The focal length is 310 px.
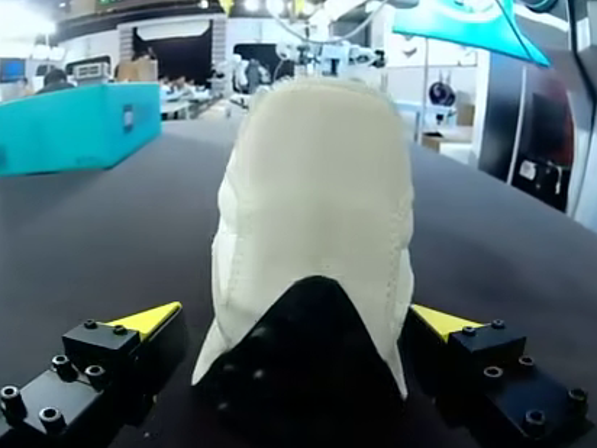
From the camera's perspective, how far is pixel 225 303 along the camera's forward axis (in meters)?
0.080

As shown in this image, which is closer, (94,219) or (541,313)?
(541,313)

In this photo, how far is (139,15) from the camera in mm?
4250

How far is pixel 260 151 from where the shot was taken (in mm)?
72

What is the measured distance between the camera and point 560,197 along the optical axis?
1.548 meters

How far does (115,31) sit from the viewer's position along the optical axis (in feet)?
13.936

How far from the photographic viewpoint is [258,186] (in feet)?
0.242

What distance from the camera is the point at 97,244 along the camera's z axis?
0.729ft

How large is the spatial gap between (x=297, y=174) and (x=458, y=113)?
331.0 centimetres

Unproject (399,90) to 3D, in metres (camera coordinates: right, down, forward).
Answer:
(1.500, -1.937, 4.042)

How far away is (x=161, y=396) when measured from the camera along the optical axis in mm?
112

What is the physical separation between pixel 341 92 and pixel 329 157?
0.017 meters

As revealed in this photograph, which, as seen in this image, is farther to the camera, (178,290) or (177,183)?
(177,183)

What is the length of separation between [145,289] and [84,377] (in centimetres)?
13.6

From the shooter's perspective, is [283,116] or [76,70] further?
[76,70]

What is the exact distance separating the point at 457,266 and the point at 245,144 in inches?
8.11

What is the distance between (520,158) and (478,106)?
45.4 cm

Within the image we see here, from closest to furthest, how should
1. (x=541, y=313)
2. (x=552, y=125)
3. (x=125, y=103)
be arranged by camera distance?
(x=541, y=313)
(x=125, y=103)
(x=552, y=125)

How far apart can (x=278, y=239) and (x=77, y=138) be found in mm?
498

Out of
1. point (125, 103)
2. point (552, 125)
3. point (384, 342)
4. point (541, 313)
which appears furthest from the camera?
point (552, 125)

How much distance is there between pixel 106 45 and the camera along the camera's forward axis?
4.308m

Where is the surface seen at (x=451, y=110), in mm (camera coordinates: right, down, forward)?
(1500, -1067, 2575)

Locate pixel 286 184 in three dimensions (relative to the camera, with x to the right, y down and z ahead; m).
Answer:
(-0.003, -0.009, 0.073)
